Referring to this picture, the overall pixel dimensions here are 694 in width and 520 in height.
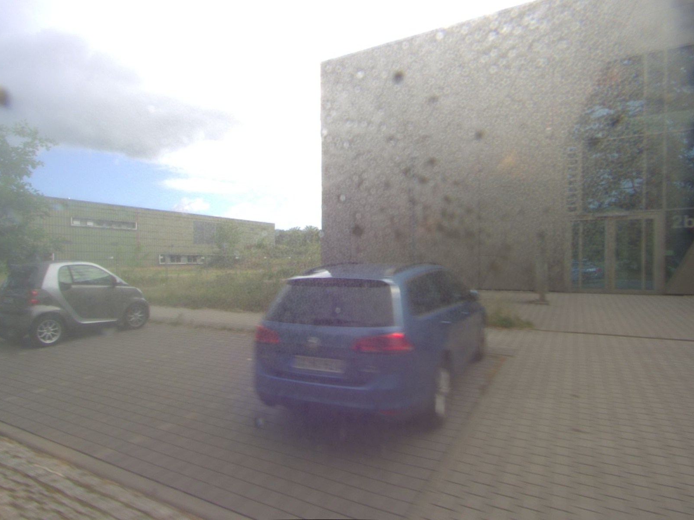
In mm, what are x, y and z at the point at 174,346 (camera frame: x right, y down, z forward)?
(-3083, 1494, 7425)

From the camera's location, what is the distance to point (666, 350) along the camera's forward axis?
6.75 m

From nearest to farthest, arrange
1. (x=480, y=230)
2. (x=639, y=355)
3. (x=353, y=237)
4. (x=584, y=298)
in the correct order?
(x=639, y=355), (x=584, y=298), (x=480, y=230), (x=353, y=237)

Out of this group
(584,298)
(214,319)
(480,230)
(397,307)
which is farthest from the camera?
(480,230)

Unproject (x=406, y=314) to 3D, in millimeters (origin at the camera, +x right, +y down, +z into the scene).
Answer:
(480, 433, 3514)

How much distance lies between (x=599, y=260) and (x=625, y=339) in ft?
26.2

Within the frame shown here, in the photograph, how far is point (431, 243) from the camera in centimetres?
1726

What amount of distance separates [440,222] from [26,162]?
44.7 ft

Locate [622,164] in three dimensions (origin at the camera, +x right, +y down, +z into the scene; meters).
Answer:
(21.62, -7.27, 34.99)

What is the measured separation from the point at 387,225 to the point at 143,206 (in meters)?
64.6

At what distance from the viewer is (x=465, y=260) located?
16614 mm

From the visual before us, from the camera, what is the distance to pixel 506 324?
29.1 ft

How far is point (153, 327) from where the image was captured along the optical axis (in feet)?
30.4

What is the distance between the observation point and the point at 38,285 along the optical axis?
25.2 ft

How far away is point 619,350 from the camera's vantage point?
6.78 m

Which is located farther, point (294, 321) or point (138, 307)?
point (138, 307)

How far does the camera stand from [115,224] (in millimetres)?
66666

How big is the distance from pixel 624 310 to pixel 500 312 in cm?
404

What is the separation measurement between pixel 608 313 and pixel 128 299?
11102 mm

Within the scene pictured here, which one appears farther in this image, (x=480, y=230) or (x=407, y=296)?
(x=480, y=230)

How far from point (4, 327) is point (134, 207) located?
6884 cm

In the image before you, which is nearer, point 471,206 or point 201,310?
point 201,310

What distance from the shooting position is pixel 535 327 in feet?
28.9
